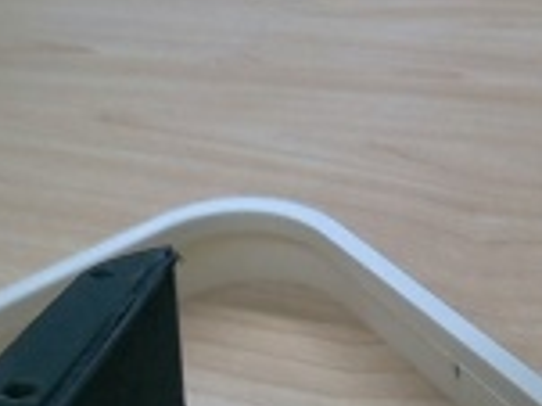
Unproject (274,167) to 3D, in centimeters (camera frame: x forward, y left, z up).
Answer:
(29.3, -0.2, 1.3)

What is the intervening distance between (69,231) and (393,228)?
11.1cm

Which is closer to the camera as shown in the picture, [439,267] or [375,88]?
[439,267]

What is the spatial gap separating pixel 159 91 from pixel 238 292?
13.5 centimetres

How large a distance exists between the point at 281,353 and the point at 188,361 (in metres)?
0.03

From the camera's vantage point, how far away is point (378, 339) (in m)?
0.22

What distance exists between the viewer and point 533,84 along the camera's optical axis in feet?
1.04

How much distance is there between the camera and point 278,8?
1.314 ft

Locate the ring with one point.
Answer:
[475,368]

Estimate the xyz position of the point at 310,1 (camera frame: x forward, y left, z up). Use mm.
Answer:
(404, -22, 102)

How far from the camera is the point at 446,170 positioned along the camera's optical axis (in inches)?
10.92

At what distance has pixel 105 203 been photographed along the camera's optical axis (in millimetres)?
289

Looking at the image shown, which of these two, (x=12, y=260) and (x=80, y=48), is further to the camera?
(x=80, y=48)

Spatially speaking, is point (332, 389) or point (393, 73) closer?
point (332, 389)

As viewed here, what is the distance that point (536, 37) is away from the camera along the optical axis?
0.35 meters

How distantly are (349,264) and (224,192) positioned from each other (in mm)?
92

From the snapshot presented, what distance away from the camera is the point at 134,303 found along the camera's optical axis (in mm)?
86

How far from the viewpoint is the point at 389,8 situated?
1.266ft
